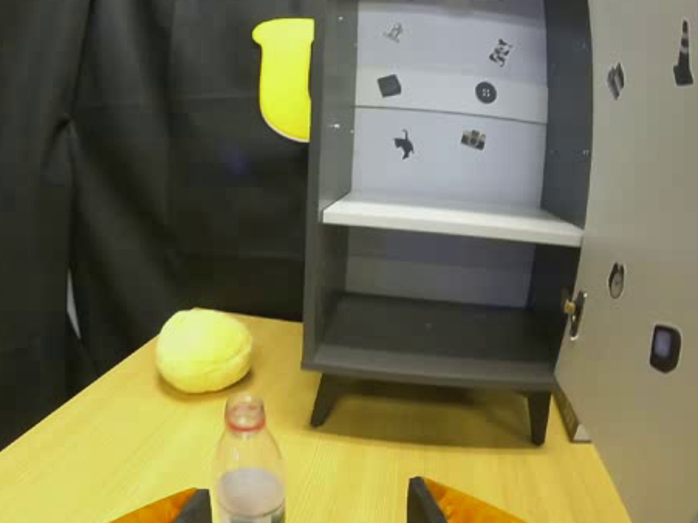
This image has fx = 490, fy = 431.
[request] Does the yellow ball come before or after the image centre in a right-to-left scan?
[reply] after
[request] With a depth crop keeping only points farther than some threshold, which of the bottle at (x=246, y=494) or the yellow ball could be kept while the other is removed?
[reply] the yellow ball
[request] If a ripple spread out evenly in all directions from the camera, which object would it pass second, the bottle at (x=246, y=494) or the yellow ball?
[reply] the yellow ball
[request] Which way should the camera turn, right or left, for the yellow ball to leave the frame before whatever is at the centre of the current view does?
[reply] right
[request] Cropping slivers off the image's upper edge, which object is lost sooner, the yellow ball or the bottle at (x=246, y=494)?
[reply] the yellow ball
